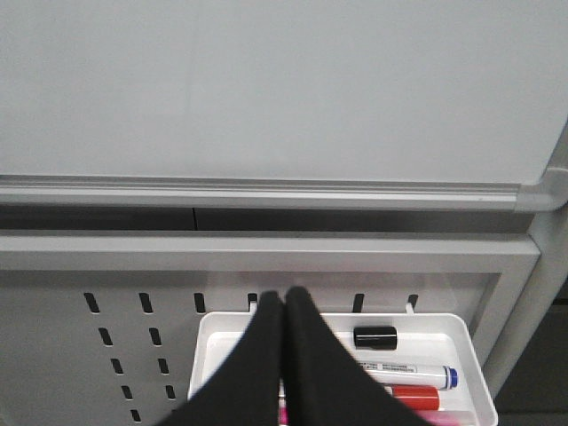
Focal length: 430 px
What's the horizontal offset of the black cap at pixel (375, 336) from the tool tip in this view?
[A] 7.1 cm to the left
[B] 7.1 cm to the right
B
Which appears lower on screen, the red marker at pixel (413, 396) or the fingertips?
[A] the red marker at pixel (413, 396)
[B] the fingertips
A
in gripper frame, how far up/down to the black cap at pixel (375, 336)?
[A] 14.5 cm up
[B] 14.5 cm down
B
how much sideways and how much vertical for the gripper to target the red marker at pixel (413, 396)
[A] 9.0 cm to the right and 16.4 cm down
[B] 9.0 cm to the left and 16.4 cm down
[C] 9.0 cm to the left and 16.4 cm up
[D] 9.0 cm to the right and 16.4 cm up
A
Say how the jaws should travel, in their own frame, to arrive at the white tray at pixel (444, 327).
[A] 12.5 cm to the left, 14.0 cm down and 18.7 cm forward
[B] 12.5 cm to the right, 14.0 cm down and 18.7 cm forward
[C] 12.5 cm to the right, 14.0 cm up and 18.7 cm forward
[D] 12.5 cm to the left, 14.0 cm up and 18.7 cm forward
B
